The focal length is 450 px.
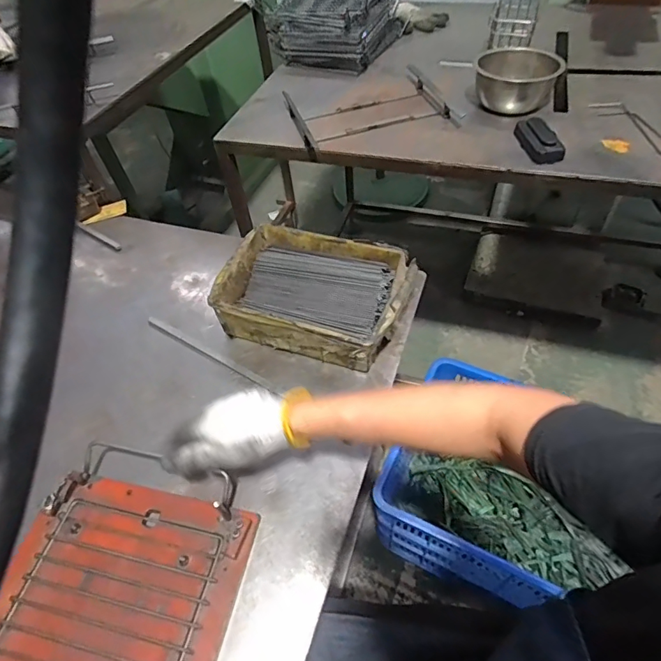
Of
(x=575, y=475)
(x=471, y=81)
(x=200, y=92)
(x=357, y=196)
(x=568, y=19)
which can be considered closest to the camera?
(x=575, y=475)

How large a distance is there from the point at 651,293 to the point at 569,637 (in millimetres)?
1553

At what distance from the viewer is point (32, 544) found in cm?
48.8

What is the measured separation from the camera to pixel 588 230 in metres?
1.568

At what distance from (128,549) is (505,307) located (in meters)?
1.356

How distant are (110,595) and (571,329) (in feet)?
4.757

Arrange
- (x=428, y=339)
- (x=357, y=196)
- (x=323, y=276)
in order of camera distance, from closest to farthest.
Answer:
(x=323, y=276) → (x=428, y=339) → (x=357, y=196)

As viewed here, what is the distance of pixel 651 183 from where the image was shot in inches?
25.67

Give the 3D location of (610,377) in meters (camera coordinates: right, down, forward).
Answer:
(0.818, 0.137, 1.317)

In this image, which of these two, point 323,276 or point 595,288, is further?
point 595,288

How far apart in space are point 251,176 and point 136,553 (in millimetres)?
1651

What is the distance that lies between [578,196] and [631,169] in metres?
0.879

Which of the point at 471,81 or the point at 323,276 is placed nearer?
the point at 323,276

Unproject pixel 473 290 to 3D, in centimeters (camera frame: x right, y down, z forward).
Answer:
(49.1, -13.7, 154.6)

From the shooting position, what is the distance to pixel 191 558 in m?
0.468

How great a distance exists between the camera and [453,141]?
0.803m

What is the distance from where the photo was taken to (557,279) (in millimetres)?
1527

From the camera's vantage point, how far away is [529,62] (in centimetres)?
79.8

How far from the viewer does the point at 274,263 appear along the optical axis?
688 millimetres

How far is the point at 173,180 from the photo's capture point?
2147 millimetres

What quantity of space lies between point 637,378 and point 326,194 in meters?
1.387

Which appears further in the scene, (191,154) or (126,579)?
(191,154)

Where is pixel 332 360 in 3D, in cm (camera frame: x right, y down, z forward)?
(0.2, 4.1, 61.0)
